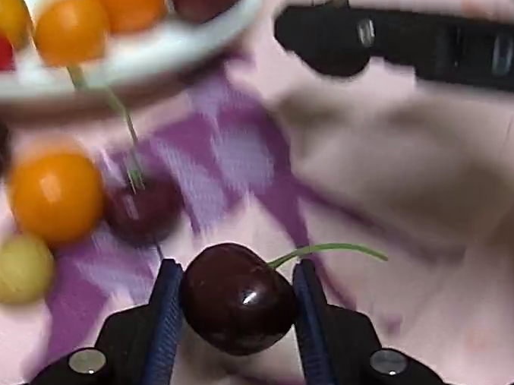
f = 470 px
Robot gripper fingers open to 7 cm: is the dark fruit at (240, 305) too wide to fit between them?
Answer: no
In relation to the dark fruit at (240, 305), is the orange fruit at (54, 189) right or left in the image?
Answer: left
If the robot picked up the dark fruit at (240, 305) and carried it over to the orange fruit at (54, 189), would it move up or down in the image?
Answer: up
